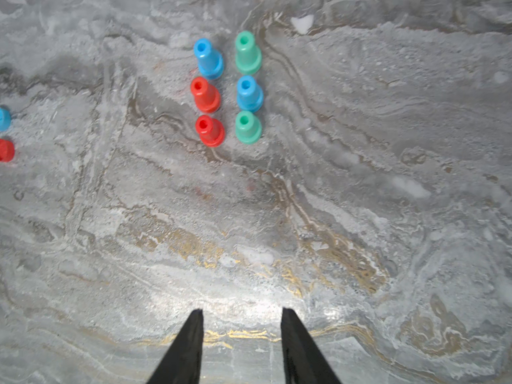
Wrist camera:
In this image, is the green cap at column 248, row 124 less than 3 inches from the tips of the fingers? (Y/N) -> N
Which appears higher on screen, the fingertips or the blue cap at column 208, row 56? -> the blue cap at column 208, row 56
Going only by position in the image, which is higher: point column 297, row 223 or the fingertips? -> point column 297, row 223
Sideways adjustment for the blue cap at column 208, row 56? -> left: 1.4 inches
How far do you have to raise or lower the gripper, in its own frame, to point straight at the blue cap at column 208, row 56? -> up: 4.0 inches
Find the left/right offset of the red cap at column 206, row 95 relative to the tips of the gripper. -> left: 1.4 inches
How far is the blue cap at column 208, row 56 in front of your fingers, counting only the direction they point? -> 6.8 inches
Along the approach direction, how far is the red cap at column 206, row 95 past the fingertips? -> 6.2 inches
